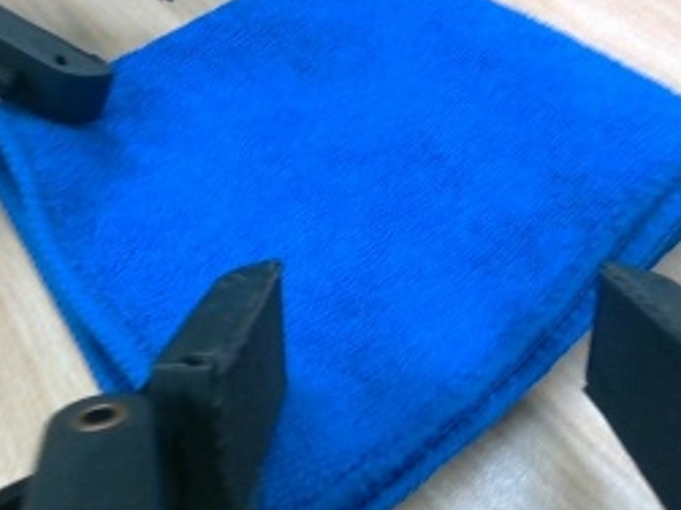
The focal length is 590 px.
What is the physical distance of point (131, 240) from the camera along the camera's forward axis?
151 millimetres

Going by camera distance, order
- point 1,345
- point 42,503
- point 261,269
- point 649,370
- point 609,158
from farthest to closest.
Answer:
point 1,345, point 609,158, point 261,269, point 649,370, point 42,503

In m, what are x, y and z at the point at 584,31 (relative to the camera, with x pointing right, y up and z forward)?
(0.083, 0.076, 0.195)

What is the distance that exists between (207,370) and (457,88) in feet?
0.39

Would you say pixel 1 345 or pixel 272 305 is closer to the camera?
pixel 272 305

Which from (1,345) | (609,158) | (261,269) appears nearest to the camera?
(261,269)

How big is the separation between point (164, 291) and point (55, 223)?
0.04m

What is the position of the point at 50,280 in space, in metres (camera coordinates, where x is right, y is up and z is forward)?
(-0.069, -0.006, 0.147)

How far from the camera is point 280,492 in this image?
0.295ft

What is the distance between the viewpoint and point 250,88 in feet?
0.58

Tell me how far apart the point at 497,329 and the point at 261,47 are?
118 millimetres

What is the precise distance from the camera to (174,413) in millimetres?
67

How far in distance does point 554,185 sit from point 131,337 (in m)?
0.10

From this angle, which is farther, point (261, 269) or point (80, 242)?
point (80, 242)

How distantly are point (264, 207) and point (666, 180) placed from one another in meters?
0.10

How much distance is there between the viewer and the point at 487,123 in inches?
5.96

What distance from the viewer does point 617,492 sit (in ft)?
0.37

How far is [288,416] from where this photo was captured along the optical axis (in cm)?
10.0

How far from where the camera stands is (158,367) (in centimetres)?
6.8

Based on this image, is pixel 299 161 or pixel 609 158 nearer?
pixel 609 158

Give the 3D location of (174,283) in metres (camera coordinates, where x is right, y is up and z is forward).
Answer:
(-0.036, -0.006, 0.131)

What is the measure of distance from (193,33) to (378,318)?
0.12 m

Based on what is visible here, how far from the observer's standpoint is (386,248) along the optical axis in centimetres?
14.0
